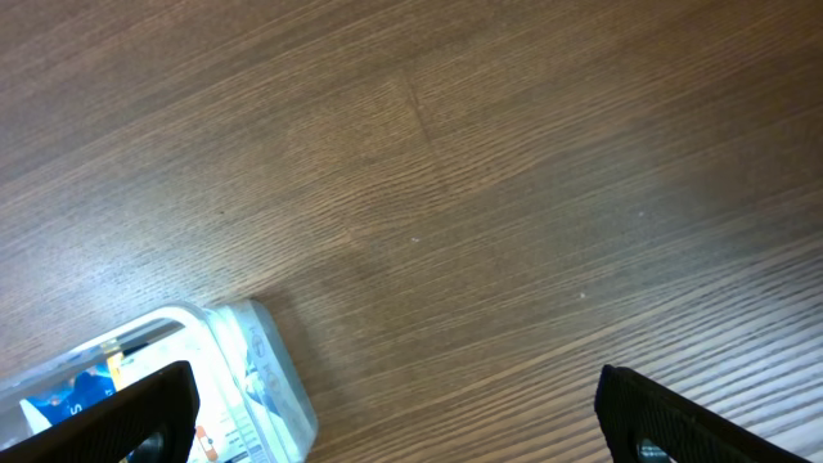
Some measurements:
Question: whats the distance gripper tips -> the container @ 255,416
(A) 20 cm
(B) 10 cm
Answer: (A)

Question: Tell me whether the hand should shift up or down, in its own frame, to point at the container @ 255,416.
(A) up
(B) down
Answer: (B)

